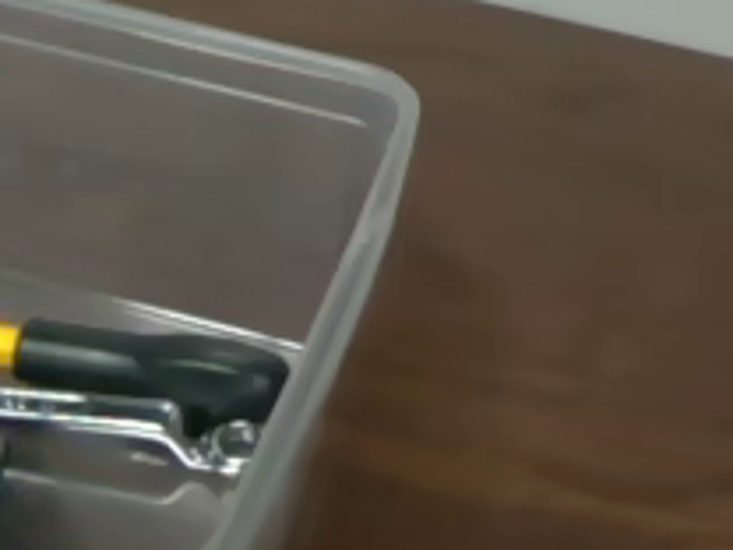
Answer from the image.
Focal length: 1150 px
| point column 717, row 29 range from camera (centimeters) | 58.8 |
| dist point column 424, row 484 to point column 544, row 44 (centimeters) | 31.0 |
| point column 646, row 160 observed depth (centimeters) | 49.5 |
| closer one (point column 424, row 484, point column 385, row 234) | point column 385, row 234 |
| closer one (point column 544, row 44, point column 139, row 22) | point column 139, row 22 |
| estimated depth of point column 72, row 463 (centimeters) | 32.8 |
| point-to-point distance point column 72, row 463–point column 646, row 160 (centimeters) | 28.1 |
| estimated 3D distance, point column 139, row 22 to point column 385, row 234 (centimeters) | 10.4 |
